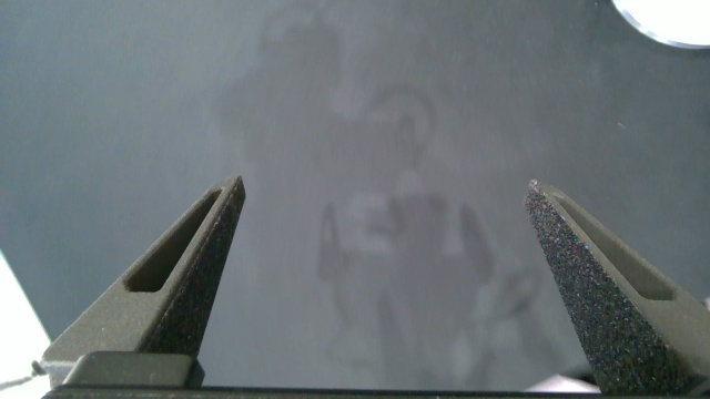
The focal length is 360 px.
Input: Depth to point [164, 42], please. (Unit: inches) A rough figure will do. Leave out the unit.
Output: 12
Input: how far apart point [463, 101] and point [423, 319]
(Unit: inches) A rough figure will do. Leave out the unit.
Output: 7
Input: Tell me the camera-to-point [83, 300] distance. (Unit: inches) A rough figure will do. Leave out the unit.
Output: 12
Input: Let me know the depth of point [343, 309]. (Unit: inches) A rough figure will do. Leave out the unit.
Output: 11
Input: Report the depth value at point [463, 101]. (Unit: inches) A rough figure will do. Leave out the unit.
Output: 11
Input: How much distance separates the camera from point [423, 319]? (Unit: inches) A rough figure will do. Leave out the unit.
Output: 11
